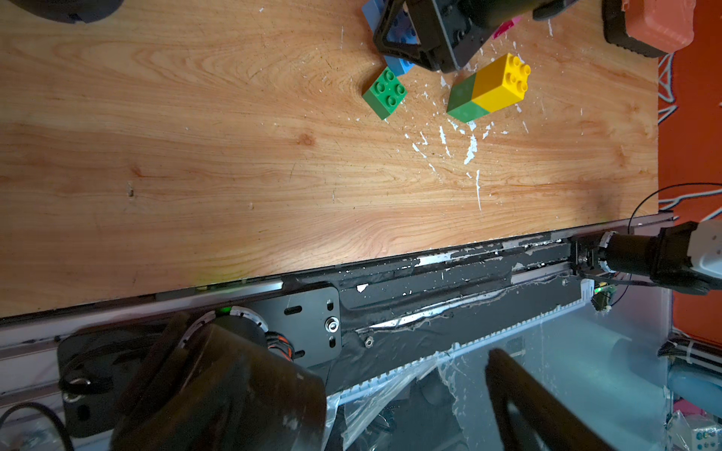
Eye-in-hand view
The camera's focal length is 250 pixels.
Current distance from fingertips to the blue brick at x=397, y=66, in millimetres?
around 250 millimetres
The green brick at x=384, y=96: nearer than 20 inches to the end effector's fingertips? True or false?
true
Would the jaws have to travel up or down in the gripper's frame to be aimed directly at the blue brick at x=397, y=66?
up
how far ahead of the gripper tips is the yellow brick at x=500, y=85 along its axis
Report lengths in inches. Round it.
around 8 inches
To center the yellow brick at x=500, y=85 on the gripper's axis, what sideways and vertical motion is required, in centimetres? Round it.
right 13 centimetres and up 9 centimetres
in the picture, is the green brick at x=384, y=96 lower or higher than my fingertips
higher
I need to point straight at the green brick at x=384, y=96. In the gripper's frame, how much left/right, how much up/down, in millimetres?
right 20 millimetres and up 76 millimetres
